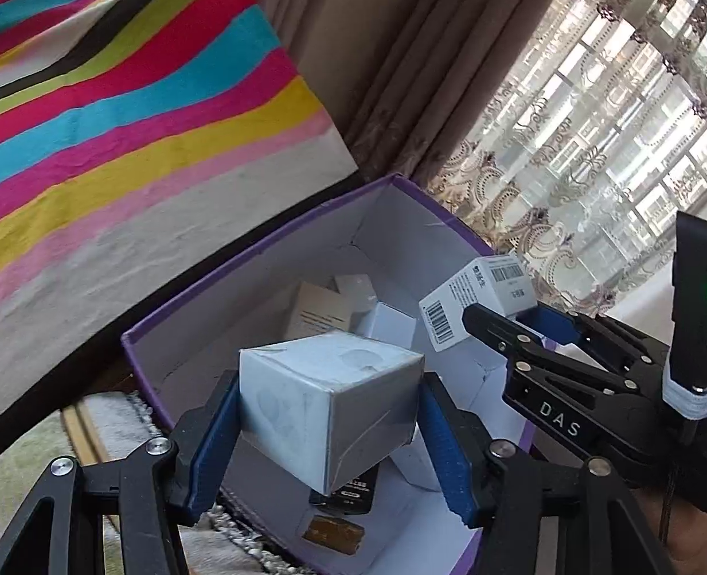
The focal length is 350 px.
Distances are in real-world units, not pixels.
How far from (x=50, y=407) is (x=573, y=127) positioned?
108.0cm

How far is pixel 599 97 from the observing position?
2.147 feet

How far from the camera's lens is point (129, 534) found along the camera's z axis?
1.70 inches

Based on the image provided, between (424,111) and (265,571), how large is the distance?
37.37 inches

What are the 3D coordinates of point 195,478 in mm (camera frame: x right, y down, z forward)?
(-35, 43, 66)

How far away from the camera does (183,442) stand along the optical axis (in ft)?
0.244

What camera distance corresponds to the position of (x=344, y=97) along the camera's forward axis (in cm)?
90.2

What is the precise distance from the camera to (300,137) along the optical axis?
13.04 inches

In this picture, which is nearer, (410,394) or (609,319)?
(410,394)

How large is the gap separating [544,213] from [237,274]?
0.948 meters

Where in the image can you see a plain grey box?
[329, 405]

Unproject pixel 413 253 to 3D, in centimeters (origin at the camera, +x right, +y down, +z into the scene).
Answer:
(6.7, -3.7, 39.1)

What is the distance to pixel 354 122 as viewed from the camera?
98.3 centimetres

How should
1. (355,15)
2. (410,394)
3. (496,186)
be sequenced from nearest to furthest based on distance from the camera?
(410,394) → (355,15) → (496,186)

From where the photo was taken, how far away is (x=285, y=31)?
0.505 m

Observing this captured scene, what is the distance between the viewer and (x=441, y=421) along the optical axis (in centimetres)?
9.1

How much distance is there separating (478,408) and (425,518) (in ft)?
0.471

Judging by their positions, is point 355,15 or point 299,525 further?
point 355,15
